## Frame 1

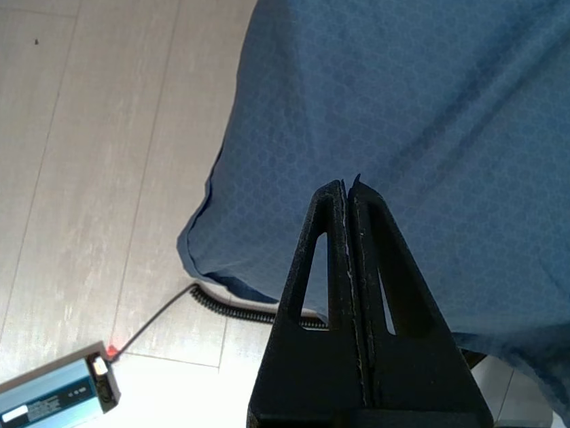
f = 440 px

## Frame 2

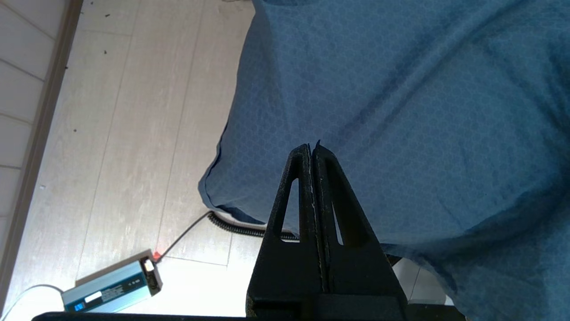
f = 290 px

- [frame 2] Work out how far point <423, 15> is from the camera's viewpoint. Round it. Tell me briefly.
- It's about 0.23 m away.
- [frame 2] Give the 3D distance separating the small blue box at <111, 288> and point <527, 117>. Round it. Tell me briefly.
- Roughly 1.05 m.
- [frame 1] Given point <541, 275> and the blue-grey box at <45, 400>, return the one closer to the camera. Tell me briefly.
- Point <541, 275> is nearer the lens.
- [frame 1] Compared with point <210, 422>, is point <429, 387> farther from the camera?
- No.
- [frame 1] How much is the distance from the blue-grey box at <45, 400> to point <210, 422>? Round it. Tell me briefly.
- Roughly 0.33 m.
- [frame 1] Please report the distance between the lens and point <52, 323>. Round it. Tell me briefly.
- I'd say 0.96 m.
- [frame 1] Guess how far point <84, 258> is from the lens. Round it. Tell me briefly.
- Looks like 0.97 m.
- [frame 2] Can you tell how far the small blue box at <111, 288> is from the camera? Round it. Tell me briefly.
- Around 0.87 m.
